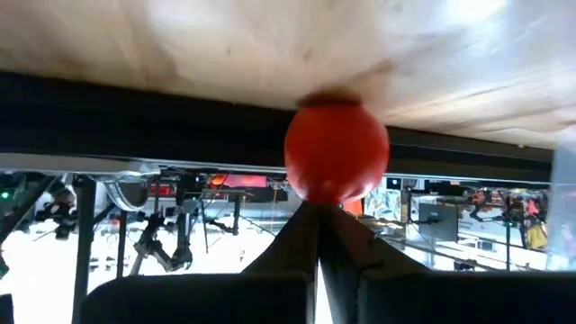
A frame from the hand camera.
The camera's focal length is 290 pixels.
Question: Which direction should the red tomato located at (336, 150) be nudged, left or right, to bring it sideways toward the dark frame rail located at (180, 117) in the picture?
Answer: left

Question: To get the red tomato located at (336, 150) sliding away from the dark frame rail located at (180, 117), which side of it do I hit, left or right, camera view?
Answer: left

